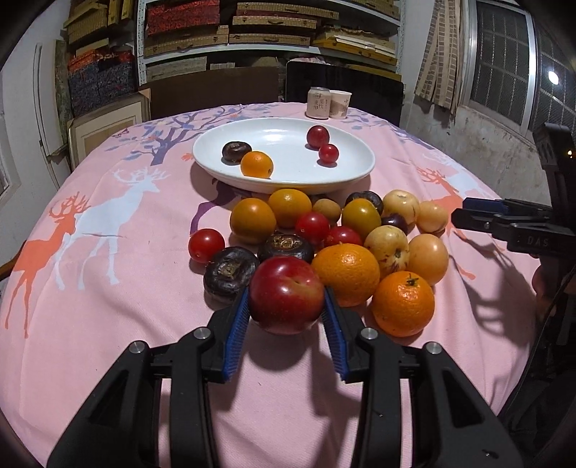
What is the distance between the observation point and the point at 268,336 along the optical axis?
130 millimetres

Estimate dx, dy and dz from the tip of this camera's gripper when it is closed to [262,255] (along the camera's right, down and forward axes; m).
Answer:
(-0.016, -0.022, 0.027)

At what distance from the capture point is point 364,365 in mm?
61

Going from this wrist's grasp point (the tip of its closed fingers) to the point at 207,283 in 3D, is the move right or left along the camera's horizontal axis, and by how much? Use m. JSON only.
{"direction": "left", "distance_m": 0.050}

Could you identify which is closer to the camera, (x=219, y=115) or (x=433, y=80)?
(x=219, y=115)

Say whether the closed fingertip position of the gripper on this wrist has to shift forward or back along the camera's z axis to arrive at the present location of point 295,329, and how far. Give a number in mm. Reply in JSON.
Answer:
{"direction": "back", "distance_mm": 33}

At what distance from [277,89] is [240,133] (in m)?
1.162

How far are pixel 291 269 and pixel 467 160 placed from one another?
1.686 metres

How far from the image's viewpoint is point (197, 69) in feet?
3.330

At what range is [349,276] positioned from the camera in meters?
0.125

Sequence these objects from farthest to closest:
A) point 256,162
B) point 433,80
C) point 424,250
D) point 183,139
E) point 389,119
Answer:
point 389,119
point 433,80
point 183,139
point 256,162
point 424,250

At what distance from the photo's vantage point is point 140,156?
33.4 centimetres

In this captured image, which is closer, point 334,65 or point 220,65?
point 220,65

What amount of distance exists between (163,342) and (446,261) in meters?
0.213

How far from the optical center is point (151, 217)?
205mm

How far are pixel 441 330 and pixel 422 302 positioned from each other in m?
0.049

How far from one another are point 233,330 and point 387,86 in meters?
1.889

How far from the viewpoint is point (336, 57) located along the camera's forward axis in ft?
3.874

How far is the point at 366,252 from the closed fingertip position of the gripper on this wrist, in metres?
0.058

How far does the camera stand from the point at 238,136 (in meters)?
0.349

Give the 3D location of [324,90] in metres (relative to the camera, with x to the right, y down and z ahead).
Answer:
(0.106, -0.396, 0.496)

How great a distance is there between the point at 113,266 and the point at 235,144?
218 mm

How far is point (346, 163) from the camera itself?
30.7 centimetres

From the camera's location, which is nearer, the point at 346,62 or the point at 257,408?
the point at 257,408

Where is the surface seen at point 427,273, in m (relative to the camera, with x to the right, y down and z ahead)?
(0.109, 0.027, 0.142)

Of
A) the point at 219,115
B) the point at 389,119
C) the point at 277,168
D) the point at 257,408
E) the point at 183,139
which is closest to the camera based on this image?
the point at 257,408

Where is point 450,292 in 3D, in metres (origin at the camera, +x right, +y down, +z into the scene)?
(0.144, 0.048, 0.149)
